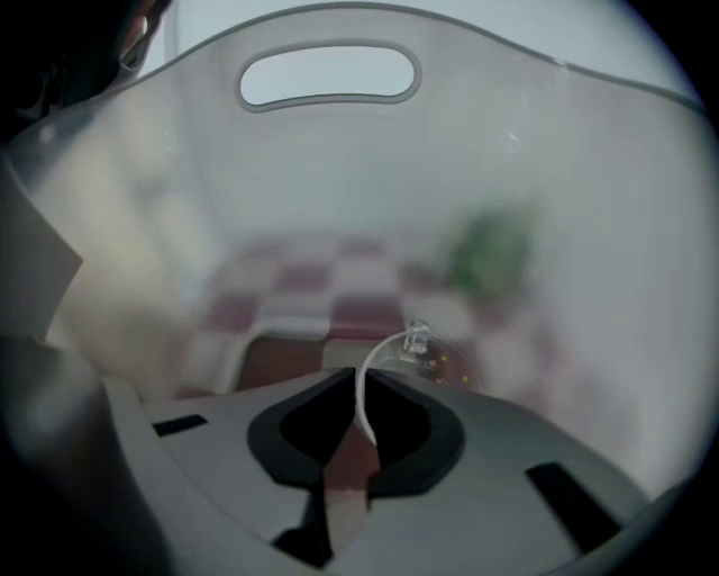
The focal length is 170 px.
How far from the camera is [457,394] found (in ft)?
0.208

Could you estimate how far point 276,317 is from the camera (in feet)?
0.538

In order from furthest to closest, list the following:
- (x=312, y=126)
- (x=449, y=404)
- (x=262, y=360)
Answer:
(x=262, y=360)
(x=312, y=126)
(x=449, y=404)

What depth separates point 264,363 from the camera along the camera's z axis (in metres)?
0.145

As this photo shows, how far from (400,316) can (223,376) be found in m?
0.197

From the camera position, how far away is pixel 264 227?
128 millimetres

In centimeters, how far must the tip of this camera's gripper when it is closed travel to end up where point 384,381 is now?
3.1

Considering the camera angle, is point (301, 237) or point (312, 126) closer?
point (312, 126)

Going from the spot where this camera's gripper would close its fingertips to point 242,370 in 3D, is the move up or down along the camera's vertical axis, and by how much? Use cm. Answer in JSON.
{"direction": "down", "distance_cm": 3.9}

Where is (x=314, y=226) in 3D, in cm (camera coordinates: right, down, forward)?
(-3.7, -4.4, 12.9)

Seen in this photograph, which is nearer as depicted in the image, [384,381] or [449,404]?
[449,404]

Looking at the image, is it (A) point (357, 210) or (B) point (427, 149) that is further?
(A) point (357, 210)

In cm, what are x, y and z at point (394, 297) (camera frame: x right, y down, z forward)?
(3.4, 1.6, 16.6)

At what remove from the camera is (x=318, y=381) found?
80 millimetres

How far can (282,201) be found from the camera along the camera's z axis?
4.54 inches

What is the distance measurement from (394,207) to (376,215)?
0.048 feet

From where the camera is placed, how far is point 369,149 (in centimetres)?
9.2

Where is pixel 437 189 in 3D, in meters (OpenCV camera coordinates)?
(0.055, -0.067, 0.108)

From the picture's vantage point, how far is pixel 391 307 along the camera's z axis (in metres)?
0.166

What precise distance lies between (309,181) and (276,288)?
0.359 feet

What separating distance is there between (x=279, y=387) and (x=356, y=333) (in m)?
0.100

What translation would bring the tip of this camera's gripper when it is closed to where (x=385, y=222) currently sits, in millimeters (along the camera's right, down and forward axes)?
(26, -99, 20)

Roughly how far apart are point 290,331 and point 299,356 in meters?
0.027

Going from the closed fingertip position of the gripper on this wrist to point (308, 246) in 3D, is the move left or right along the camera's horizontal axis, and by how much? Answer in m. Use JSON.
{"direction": "left", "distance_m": 0.038}

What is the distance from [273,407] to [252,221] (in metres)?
0.135

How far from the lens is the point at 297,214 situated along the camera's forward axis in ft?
0.401

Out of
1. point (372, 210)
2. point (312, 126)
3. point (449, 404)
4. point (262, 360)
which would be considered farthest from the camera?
point (262, 360)
